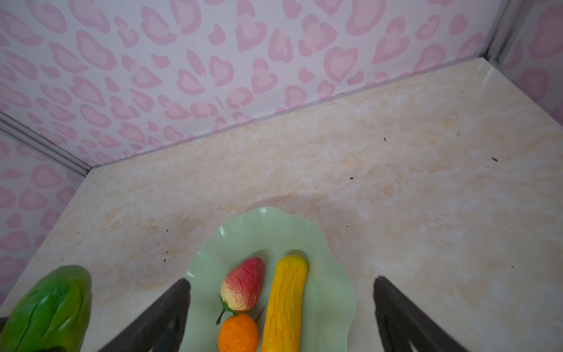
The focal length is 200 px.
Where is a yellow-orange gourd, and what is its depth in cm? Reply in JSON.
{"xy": [282, 328], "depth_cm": 21.9}
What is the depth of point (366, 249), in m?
0.275
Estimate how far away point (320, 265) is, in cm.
24.2
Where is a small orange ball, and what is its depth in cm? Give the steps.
Location: (239, 329)
Opposite edges: (219, 332), (258, 332)
Apparent size = 258 - 219 = 39 px
Physical size ≈ 4.7 cm
Distance from the camera = focal length × physical size / apparent size = 200 × 4.7 / 39 = 24.1 cm
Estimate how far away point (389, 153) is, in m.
0.341
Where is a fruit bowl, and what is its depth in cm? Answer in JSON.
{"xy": [268, 233], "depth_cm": 29.4}
